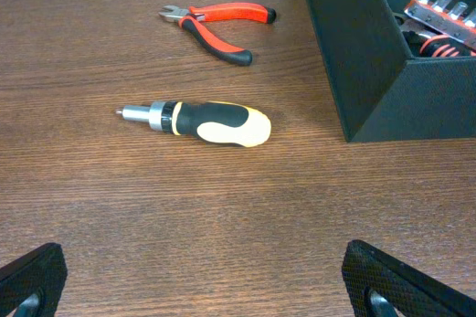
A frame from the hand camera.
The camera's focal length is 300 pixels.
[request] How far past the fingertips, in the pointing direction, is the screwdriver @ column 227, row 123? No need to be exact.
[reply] 5 in
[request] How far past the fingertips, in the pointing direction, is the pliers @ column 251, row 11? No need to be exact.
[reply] 9 in
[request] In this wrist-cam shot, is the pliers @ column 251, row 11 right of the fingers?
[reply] yes
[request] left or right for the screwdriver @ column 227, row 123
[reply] right
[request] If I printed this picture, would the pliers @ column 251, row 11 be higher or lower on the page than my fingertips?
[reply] higher
